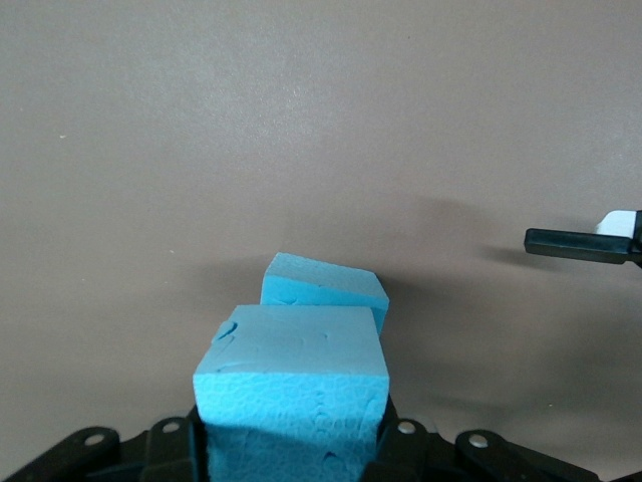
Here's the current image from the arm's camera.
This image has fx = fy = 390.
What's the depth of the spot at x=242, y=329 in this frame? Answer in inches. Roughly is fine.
Its depth is about 6 inches.
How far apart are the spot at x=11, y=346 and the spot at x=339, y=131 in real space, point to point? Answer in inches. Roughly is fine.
Around 9 inches.
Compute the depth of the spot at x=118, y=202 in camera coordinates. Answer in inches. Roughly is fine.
It's about 9 inches away.
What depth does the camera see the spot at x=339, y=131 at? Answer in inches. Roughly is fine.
Estimated at 9 inches.
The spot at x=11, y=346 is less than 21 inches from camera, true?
yes
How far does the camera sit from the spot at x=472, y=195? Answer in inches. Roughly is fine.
Its depth is about 9 inches.
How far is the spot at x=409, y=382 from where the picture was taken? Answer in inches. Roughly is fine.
Estimated at 10 inches.
